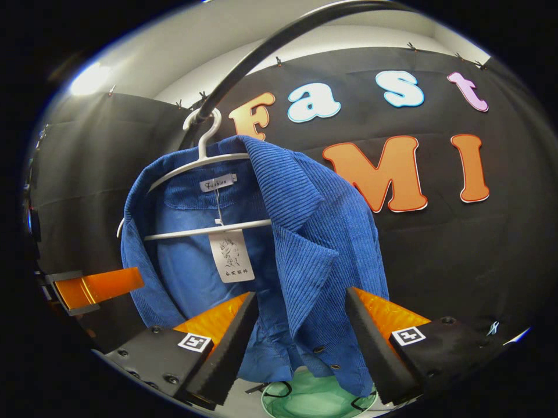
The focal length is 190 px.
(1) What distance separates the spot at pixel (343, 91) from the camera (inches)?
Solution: I'd estimate 24.7 in.
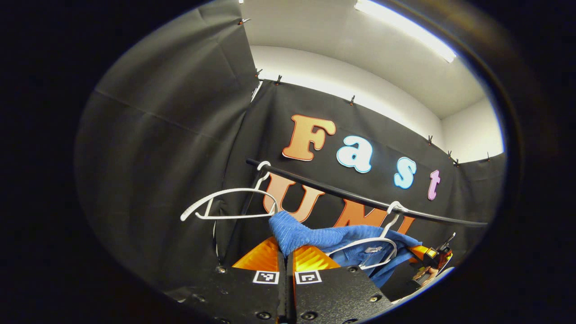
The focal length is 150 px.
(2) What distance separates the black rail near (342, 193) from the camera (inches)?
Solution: I'd estimate 10.9 in.
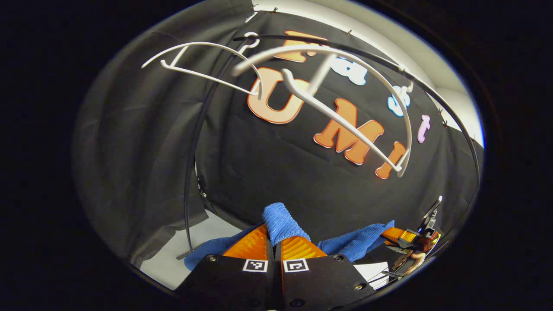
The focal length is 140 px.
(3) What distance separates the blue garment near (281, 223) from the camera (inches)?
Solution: I'd estimate 4.7 in.
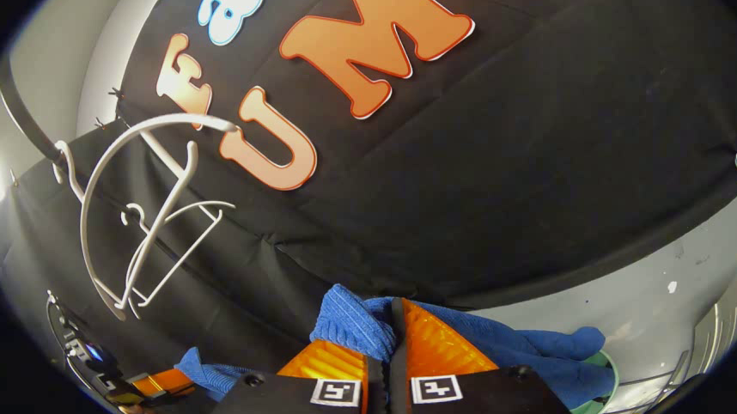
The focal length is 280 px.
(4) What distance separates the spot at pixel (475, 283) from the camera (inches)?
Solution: I'd estimate 40.0 in.
